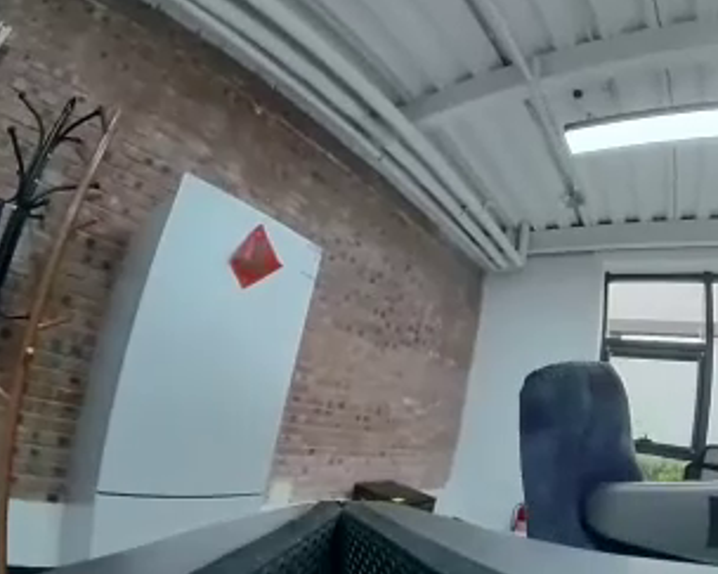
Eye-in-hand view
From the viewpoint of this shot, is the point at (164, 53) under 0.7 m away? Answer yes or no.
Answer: no
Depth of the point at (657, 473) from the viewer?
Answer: 2.23 m
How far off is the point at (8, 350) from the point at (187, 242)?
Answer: 0.85 m
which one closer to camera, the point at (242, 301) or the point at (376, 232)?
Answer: the point at (242, 301)
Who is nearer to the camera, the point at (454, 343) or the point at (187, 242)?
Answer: the point at (187, 242)
